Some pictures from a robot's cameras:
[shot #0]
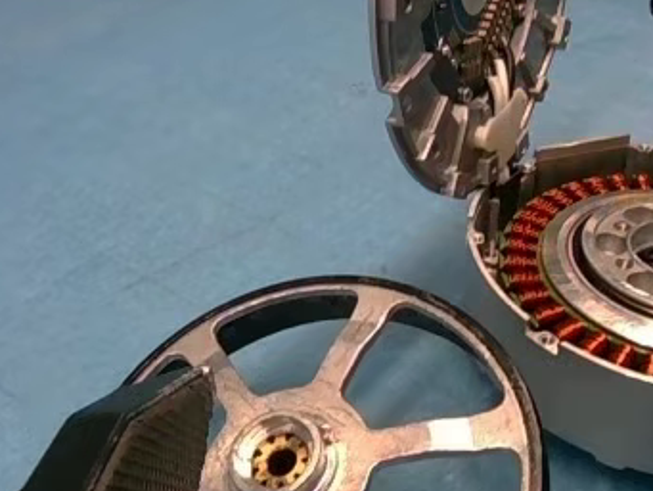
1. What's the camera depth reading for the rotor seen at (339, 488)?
11.6 centimetres
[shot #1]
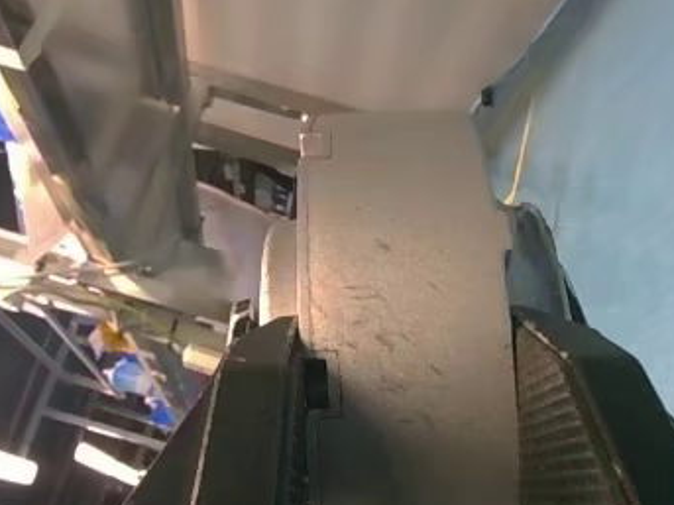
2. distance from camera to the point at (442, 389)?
9.1 centimetres
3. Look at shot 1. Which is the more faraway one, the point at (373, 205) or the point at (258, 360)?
the point at (373, 205)
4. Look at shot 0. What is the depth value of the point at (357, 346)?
13.5 centimetres
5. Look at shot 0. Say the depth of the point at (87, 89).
30.4 centimetres
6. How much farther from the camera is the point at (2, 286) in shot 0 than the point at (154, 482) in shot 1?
14.5 centimetres
